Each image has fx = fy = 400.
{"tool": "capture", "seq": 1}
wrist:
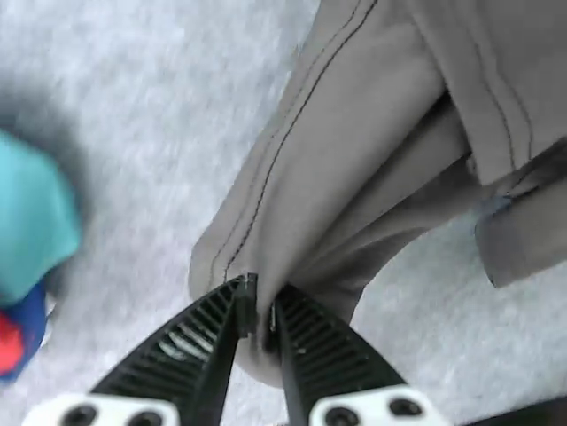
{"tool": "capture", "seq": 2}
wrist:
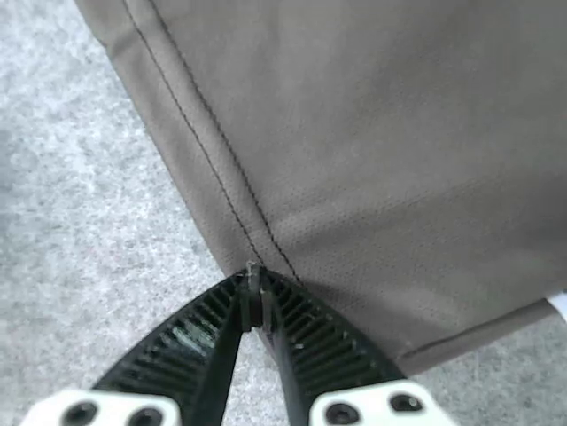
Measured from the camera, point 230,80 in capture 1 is 0.195 m away.
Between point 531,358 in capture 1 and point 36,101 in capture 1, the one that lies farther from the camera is point 531,358 in capture 1.
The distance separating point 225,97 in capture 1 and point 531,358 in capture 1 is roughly 0.244 m.
